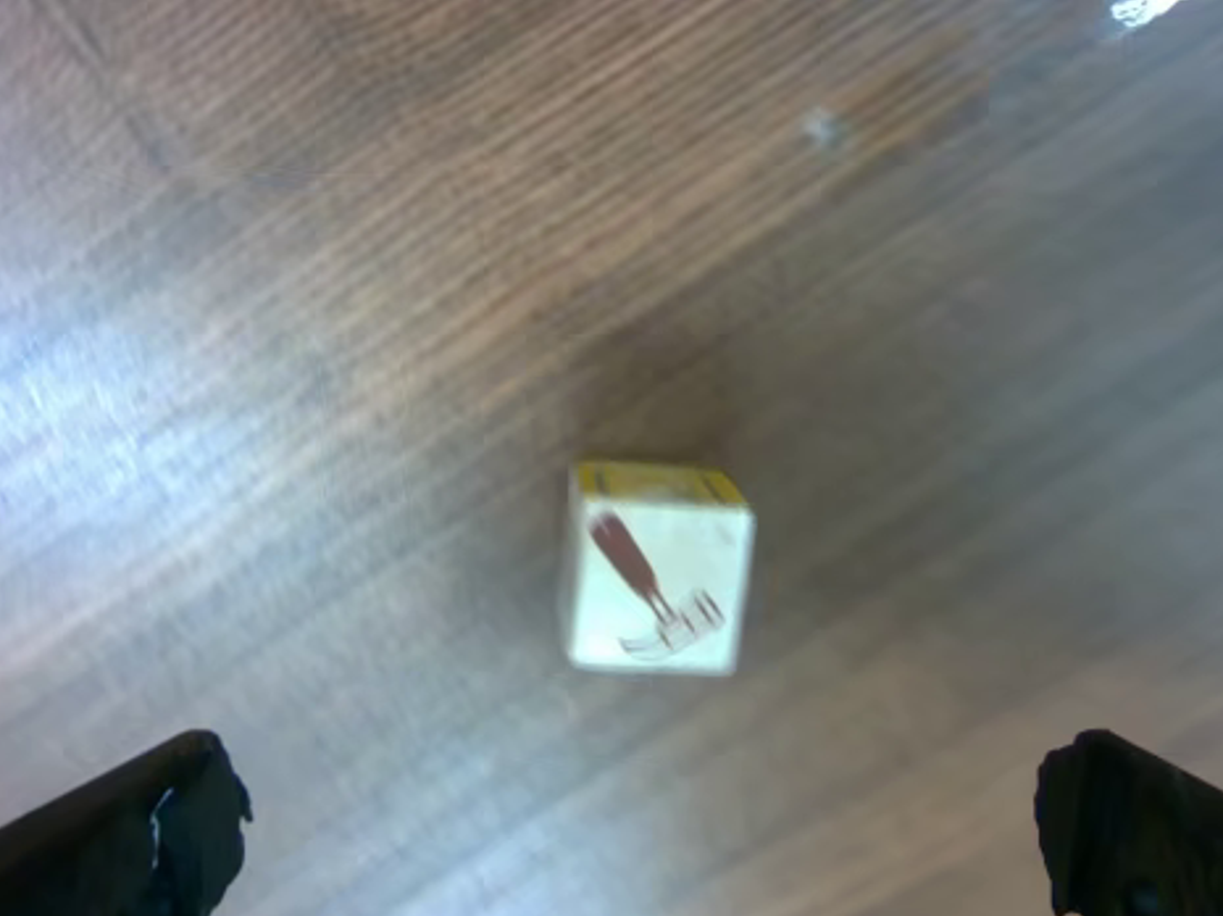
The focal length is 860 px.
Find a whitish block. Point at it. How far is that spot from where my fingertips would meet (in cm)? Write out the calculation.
Where the fingertips would meet: at (644, 775), depth ≈ 9.5 cm
Whitish block: at (661, 519), depth ≈ 14.3 cm
Ahead = object depth - fingertip depth = 14.3 - 9.5 = 4.8 cm
Right of the fingertips ≈ 0.2 cm
Down from the fingertips ≈ -2.6 cm
Total distance = sqrt(ahead^2 + right^2 + down^2) = sqrt(4.8^2 + 0.2^2 + (-2.6)^2) = 5.5 cm
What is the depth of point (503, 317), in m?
0.16
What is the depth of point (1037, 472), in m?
0.18
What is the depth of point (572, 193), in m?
0.16
